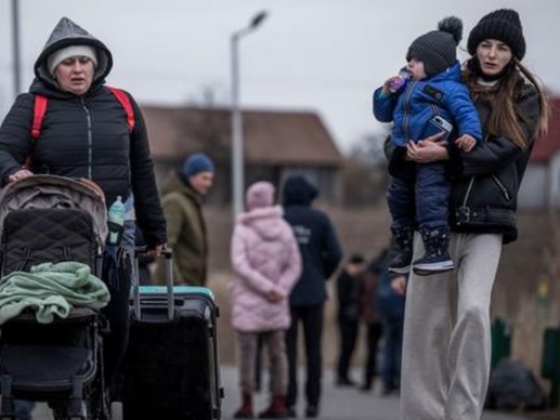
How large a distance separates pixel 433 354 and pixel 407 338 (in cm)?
16

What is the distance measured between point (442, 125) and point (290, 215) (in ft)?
25.1

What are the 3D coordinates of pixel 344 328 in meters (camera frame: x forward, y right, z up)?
(25.92, 0.89, -1.62)

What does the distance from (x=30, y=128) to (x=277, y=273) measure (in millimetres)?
6700

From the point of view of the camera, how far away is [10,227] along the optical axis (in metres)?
9.09

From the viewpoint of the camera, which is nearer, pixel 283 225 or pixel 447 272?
pixel 447 272

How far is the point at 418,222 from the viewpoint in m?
9.54

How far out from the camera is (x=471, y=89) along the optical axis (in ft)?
32.0

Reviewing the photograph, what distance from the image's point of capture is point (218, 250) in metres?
66.4

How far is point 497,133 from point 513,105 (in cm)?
21

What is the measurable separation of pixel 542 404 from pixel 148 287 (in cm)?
712

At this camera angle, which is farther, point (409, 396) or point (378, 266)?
point (378, 266)

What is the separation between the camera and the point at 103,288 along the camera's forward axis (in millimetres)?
9009

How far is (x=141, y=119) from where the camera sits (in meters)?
10.1

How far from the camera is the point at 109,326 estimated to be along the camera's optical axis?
9.62 meters

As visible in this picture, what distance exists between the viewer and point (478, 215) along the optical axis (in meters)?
9.51

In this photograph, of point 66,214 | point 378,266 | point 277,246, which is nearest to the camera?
point 66,214

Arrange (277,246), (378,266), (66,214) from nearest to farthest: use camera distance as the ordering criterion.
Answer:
(66,214), (277,246), (378,266)

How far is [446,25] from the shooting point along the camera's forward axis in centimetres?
990

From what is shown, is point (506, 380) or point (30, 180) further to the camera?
point (506, 380)

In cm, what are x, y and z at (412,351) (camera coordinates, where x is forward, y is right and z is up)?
(968, 67, -72)

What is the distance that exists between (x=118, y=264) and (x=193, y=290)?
0.74m

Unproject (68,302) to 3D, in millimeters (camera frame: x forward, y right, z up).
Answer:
(8881, -991, -435)
